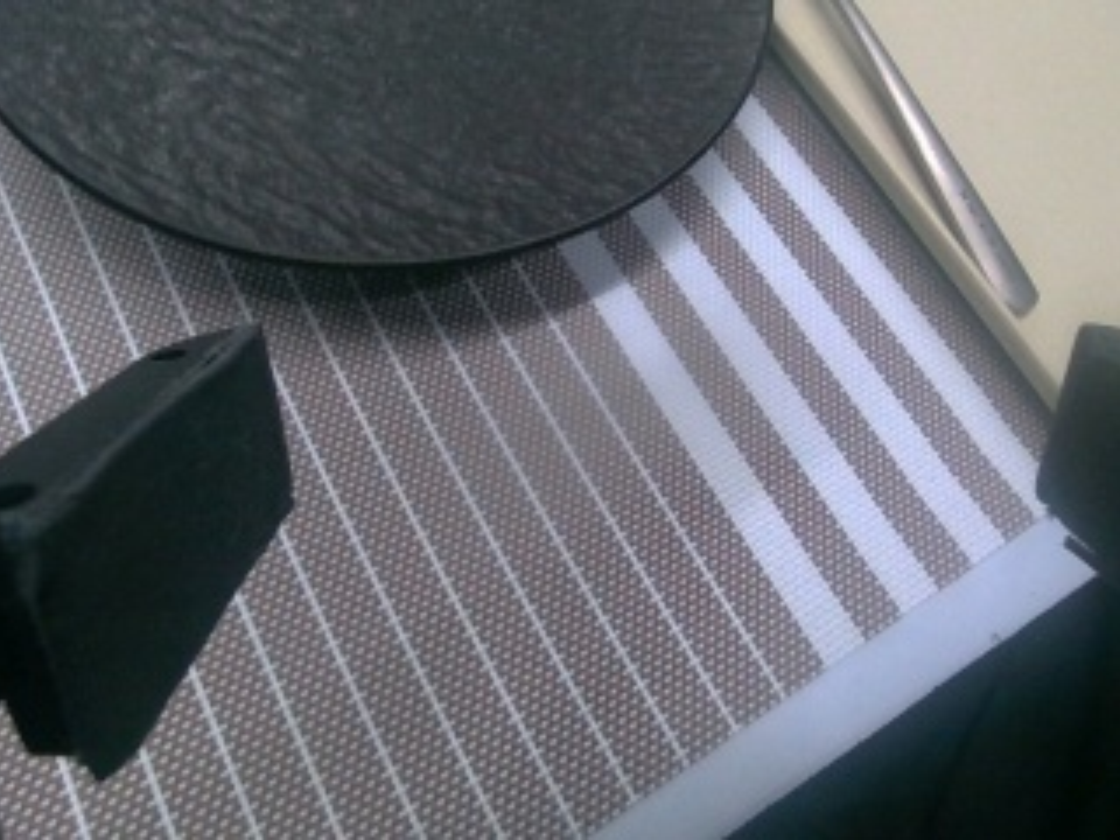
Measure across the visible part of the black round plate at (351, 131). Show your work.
True size ≈ 15.7 cm
Opposite edges: (19, 133), (715, 133)
Apparent size = 715 − 19 = 696 px
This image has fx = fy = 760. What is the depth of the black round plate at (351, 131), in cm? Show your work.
Distance = focal length × true size ÷ apparent size = 760 × 15.7 ÷ 696 = 17.1 cm
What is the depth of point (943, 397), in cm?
19.6
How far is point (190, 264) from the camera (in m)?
0.181
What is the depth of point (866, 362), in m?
0.196
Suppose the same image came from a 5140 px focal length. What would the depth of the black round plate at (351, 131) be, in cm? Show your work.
Distance = focal length × true size ÷ apparent size = 5140 × 15.7 ÷ 696 = 115.9 cm
